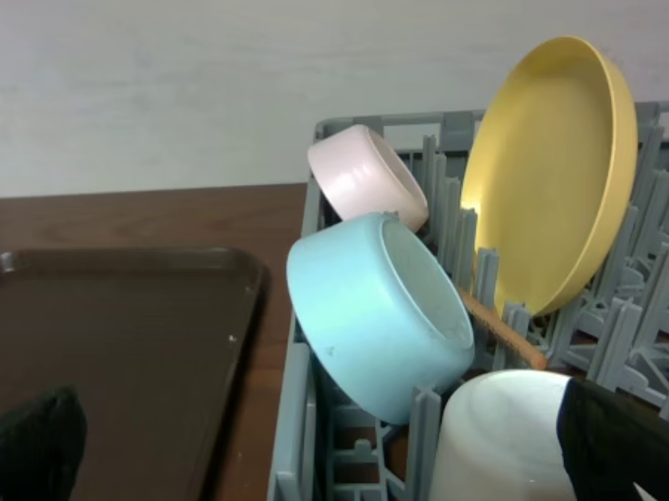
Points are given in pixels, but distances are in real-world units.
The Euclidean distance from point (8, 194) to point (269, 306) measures forty-six centimetres.
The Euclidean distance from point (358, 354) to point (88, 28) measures fifty-two centimetres.
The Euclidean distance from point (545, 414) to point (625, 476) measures seven centimetres.
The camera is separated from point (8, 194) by sixty-two centimetres.
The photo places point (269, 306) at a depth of forty centimetres.
